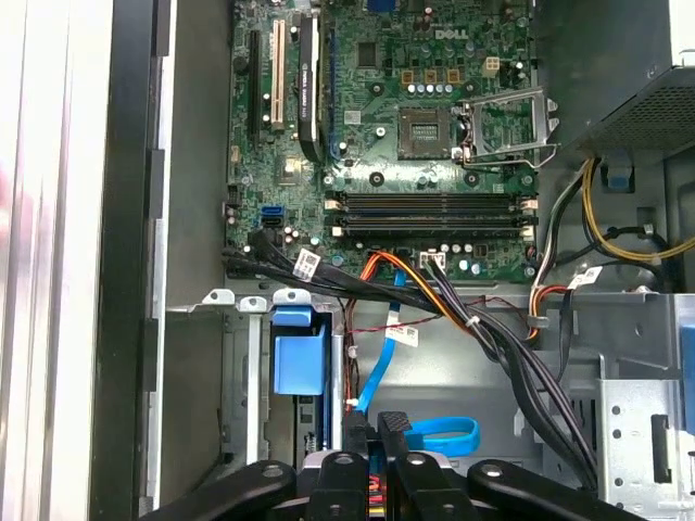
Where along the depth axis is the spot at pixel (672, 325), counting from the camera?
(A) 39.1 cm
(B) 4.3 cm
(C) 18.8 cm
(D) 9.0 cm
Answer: (C)
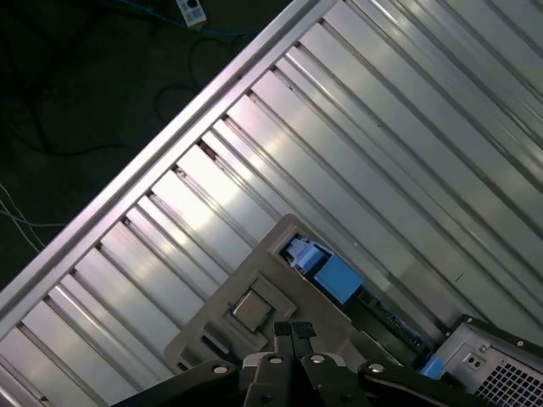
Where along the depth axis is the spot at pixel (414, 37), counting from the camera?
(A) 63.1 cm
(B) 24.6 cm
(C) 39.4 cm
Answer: (C)
